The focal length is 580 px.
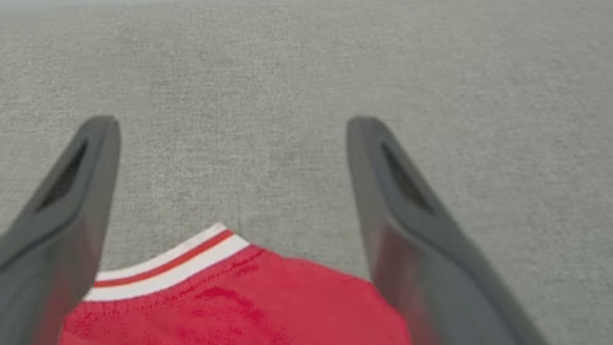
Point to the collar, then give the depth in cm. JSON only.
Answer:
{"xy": [167, 265], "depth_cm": 23.8}

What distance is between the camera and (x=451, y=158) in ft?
0.979

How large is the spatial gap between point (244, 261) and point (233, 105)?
0.361 ft

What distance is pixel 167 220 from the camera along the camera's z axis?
258 millimetres

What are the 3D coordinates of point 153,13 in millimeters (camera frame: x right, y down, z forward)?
(-116, -121, 415)

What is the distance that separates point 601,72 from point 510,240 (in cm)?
16.0

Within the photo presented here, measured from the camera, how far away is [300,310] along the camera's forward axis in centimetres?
22.3

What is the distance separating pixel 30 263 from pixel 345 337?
158 mm

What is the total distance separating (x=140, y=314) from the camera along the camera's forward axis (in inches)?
8.72

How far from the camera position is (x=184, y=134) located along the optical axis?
299mm

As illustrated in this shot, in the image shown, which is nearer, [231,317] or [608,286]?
[231,317]

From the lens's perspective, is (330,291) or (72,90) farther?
(72,90)

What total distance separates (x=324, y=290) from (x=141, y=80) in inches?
7.06

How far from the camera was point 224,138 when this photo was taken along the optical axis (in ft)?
0.981

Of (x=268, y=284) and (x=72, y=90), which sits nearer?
(x=268, y=284)

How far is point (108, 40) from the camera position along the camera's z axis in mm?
373

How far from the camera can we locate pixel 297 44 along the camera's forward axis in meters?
0.372

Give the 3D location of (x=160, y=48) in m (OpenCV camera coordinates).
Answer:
(-0.096, -0.082, 0.365)
